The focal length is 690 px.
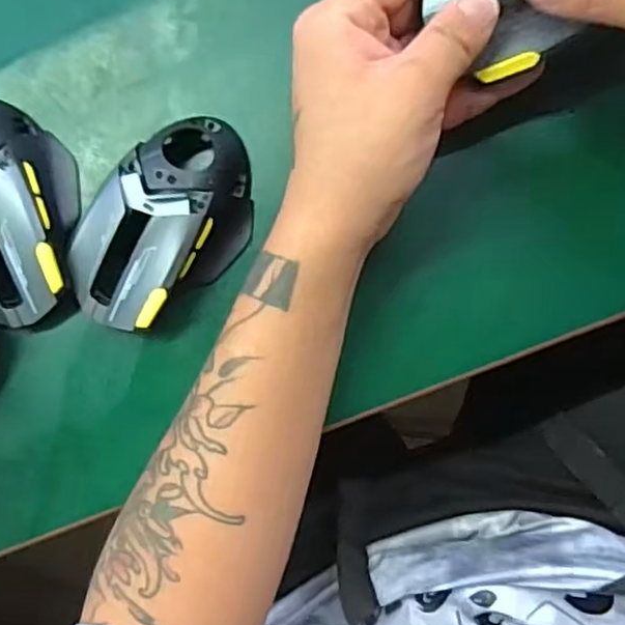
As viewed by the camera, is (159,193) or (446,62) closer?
(446,62)

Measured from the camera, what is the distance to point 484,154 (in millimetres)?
382

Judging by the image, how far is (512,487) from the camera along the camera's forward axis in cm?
46.3

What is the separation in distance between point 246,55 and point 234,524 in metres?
0.245

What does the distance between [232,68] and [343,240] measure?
0.133 metres

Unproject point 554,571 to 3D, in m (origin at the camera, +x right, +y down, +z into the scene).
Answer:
(0.133, 0.146, 0.384)

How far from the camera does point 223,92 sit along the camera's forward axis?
0.387 meters

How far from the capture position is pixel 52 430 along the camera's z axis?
0.389 metres

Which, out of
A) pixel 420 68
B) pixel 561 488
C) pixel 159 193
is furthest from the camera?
pixel 561 488

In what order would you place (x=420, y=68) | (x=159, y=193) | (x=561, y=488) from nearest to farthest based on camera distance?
1. (x=420, y=68)
2. (x=159, y=193)
3. (x=561, y=488)

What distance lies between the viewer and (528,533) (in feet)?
1.400

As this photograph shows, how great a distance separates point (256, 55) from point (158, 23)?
0.054 meters

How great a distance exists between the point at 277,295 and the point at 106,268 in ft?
0.332

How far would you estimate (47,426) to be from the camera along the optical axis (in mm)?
390

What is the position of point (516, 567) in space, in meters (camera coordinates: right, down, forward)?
(0.114, 0.146, 0.389)

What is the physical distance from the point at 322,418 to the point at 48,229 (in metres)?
0.175

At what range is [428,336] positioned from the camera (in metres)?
0.384

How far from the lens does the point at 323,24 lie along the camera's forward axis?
31.5 cm

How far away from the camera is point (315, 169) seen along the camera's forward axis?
0.315m

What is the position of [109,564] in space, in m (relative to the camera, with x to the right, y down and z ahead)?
(-0.101, 0.125, 0.321)

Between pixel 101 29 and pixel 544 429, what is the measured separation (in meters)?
0.388

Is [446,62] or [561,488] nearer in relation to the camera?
[446,62]

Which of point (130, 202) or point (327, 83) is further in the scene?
point (130, 202)
